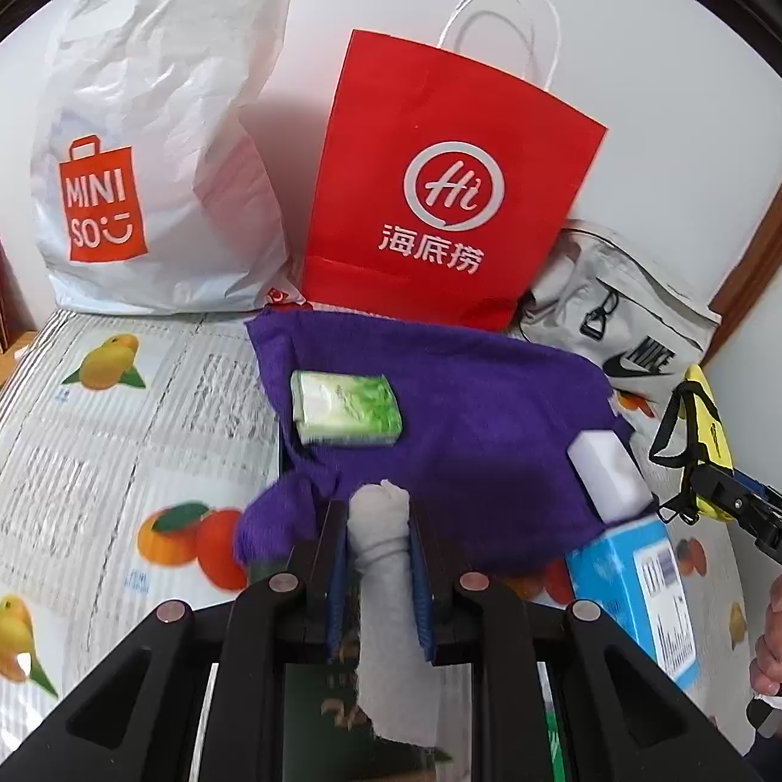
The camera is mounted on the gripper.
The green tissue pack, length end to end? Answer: I'd say 7.8 cm.
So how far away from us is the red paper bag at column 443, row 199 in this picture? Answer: Looks like 27.2 cm.
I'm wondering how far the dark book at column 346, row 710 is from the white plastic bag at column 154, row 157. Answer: Approximately 32.0 cm.
